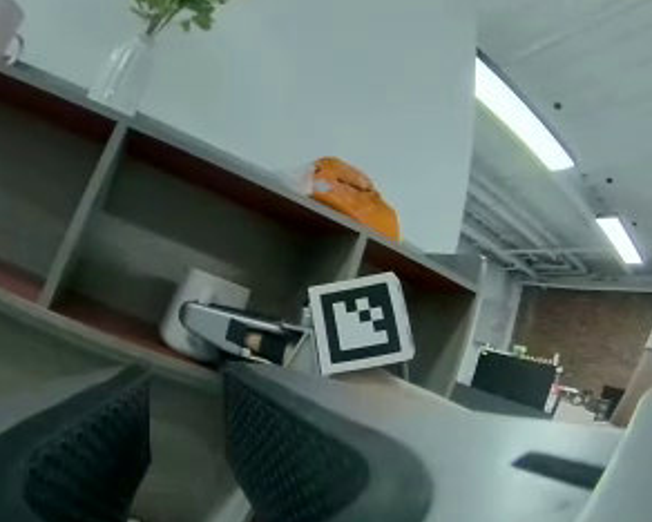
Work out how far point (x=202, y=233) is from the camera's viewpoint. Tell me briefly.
About 44.9 cm.
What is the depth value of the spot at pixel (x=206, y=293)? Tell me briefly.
That's 35.8 cm.
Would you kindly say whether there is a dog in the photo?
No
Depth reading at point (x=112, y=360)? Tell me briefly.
That's 38.0 cm.
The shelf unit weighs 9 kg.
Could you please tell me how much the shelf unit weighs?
9 kg
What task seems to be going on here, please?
Unclear; perhaps a gripper approaching a shelf
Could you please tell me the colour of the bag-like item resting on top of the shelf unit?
Orange
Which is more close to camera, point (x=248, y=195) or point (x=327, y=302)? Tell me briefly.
point (x=327, y=302)
